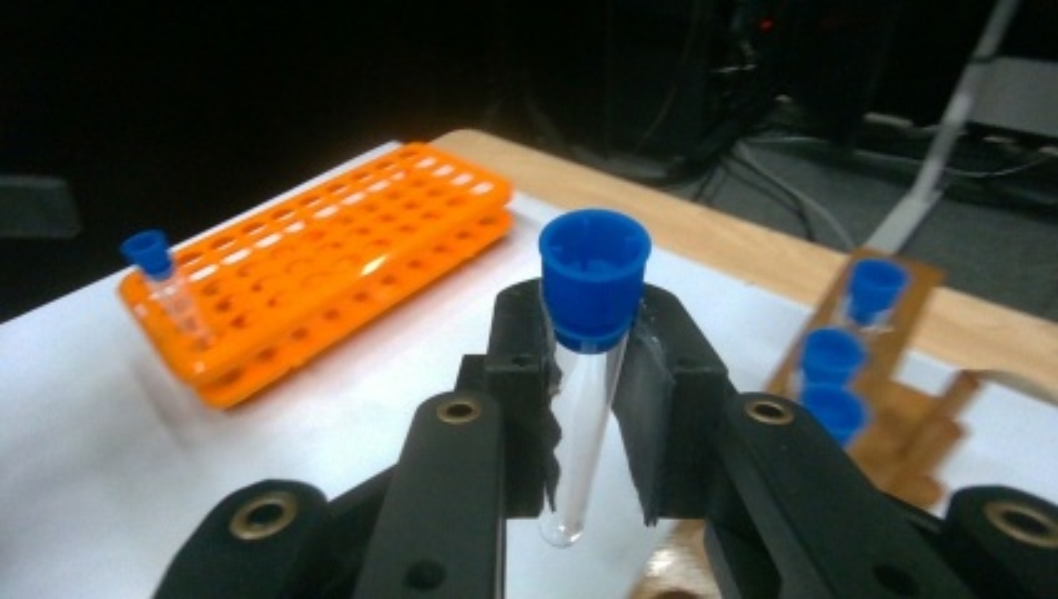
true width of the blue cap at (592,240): 13 mm
